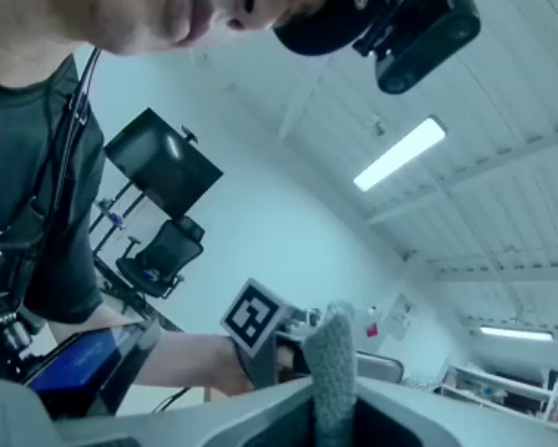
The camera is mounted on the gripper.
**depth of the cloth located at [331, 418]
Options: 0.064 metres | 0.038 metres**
0.064 metres

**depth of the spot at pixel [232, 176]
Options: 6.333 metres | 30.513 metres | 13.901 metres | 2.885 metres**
2.885 metres

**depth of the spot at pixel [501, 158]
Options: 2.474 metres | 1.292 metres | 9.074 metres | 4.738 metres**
1.292 metres

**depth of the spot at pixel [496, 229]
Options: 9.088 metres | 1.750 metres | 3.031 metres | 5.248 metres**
1.750 metres

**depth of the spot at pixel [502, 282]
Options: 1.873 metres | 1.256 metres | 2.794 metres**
1.873 metres

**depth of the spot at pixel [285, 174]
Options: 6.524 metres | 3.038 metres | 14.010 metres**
3.038 metres

